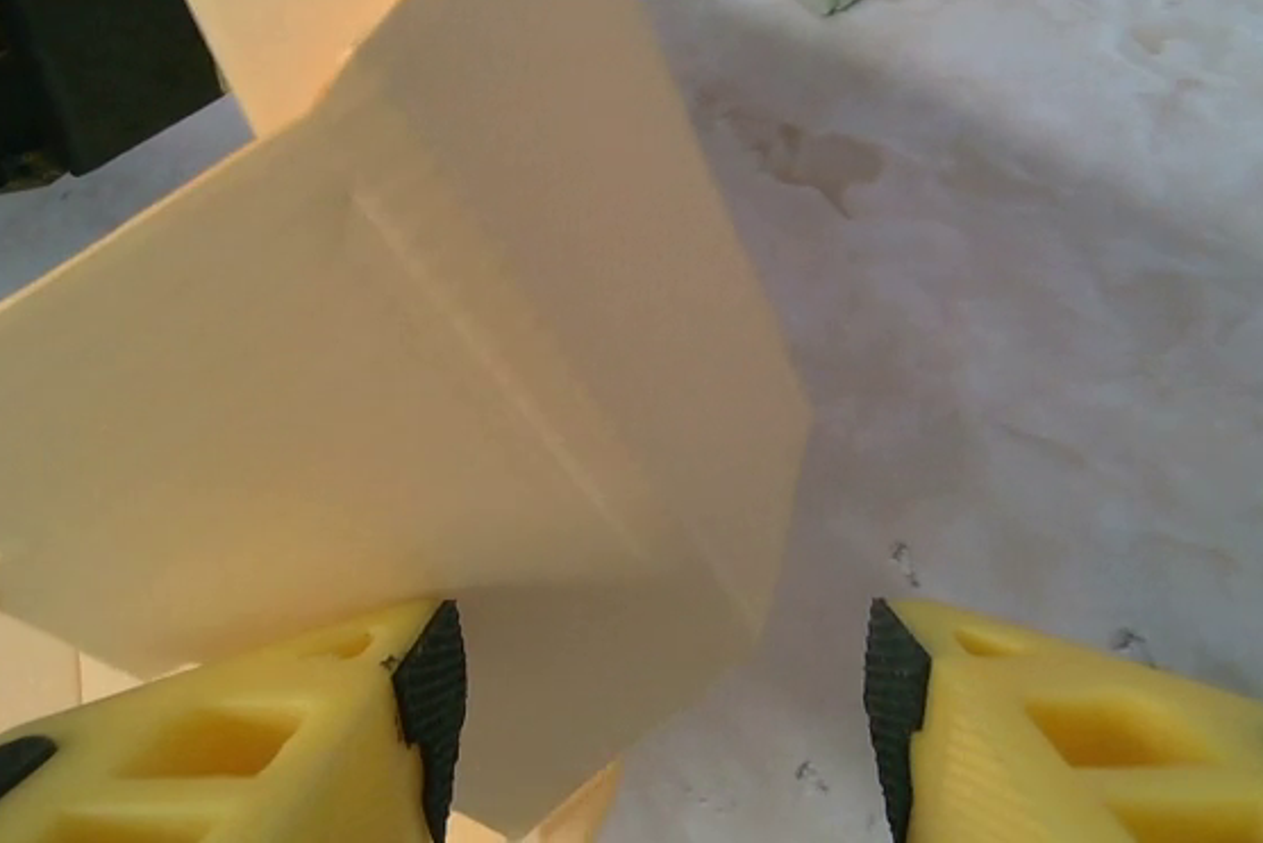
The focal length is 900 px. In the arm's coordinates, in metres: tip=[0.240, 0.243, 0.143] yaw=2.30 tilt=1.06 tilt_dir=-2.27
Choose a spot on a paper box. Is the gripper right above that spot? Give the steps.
Paper box: pixel (446, 344)
Spot straight below the gripper: (811, 781)
Gap right in the image ≈ -0.010 m
Gap up in the image ≈ 0.017 m
Image right, in the arm's axes = (cos(yaw), sin(yaw)) = (cos(2.30), sin(2.30)) = (-0.666, 0.746)
Image up, in the arm's axes = (-sin(yaw), cos(yaw)) = (-0.746, -0.666)
Move = gap right × image right + gap up × image up = -0.010 × (-0.666, 0.746) + 0.017 × (-0.746, -0.666) = (-0.006, -0.019) m
Target = tip + move = (0.240, 0.243) + (-0.006, -0.019) = (0.234, 0.224) m
Distance to move = √((-0.006)² + (-0.019)²) = 0.01992 m
Lined up (within 0.02 m)? 0.01992 < 0.02, so yes
